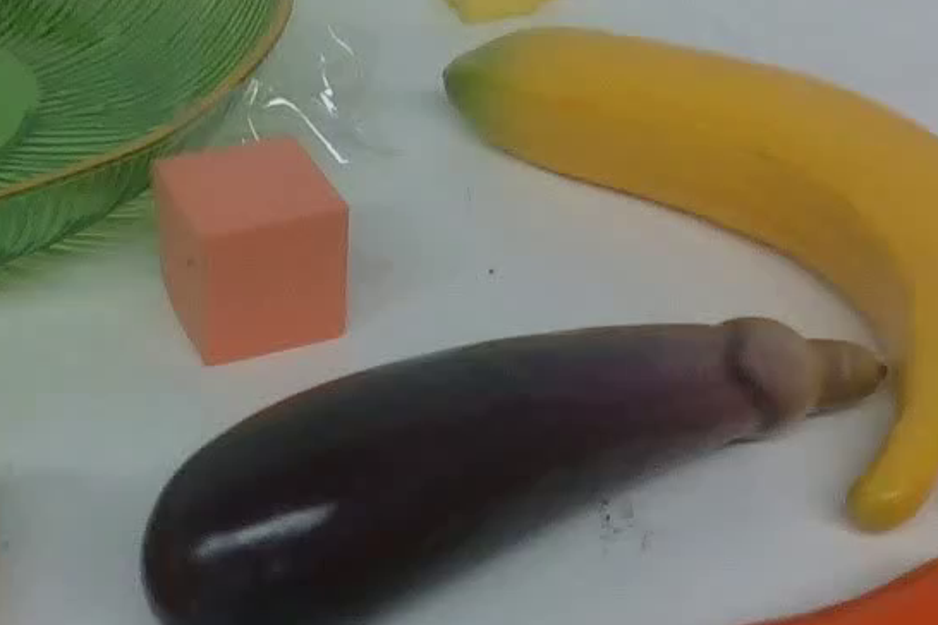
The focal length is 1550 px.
Suppose the planner mirrors the frame horizontally. Which side, left or right, holds the banana? left
Consider two statements: the banana is to the right of the pink cube near x=255, y=217, and the banana is to the left of the pink cube near x=255, y=217. Which statement fails, the first claim or the second claim? the second claim
